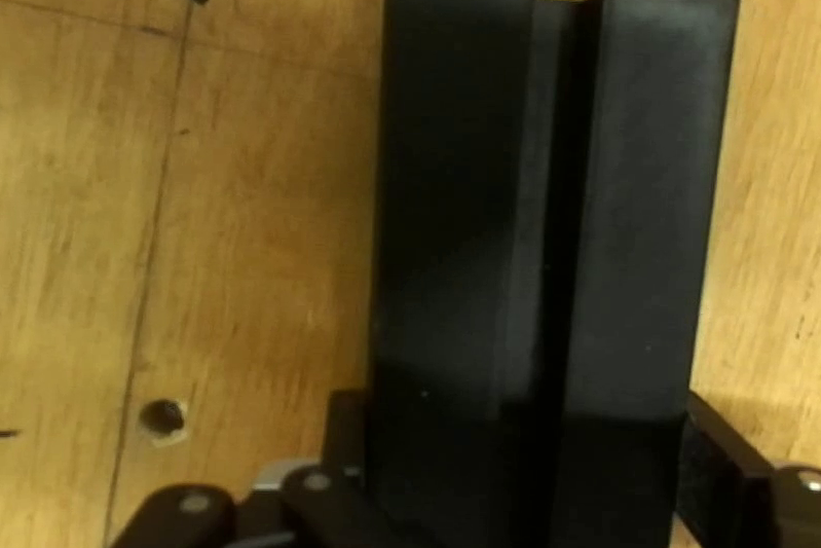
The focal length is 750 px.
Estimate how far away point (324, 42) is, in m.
0.15
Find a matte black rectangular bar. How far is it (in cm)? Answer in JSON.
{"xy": [652, 63], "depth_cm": 13.1}
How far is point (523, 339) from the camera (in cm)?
14.9
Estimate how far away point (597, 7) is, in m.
0.13
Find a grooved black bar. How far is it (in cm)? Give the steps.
Position in the image: (456, 45)
Opposite edges: (375, 274), (509, 279)
Apparent size = sqrt((509 - 375)^2 + (279 - 274)^2) = 134 px
True size: about 2.5 cm
Distance = focal length * true size / apparent size = 750 * 2.5 / 134 = 14.0 cm
